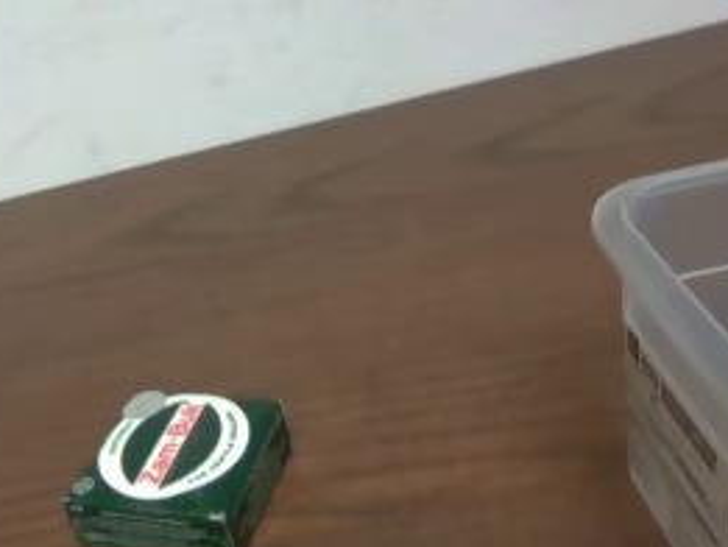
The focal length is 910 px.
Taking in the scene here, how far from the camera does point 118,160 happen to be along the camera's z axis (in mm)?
597

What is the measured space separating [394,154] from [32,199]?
23.9 centimetres

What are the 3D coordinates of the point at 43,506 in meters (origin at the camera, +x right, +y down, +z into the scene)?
(-0.126, 0.092, 0.337)

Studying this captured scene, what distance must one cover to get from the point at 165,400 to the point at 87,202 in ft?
0.892

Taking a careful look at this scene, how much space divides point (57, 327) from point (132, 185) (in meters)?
0.157

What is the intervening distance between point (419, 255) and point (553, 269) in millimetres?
63

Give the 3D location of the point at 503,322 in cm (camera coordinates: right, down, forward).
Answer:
(5.7, 2.2, 40.5)

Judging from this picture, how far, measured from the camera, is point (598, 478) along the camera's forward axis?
1.056 ft

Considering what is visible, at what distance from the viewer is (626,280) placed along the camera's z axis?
253mm

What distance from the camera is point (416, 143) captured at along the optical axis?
0.565 m

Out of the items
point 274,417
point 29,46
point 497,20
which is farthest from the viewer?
point 497,20

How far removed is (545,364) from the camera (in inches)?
14.85

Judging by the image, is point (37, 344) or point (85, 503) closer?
point (85, 503)

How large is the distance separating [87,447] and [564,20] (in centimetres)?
41.9

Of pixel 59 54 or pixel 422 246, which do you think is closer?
pixel 422 246

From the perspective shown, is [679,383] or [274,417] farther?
[274,417]

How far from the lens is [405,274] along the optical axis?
44.4 centimetres

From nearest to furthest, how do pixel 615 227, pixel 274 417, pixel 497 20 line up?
1. pixel 615 227
2. pixel 274 417
3. pixel 497 20

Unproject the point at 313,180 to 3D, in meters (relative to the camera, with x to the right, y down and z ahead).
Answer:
(-0.032, -0.054, 0.543)

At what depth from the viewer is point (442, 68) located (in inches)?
24.29

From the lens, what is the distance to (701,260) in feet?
0.967

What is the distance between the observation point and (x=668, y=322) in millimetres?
236

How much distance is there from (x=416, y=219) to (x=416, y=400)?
14.4cm
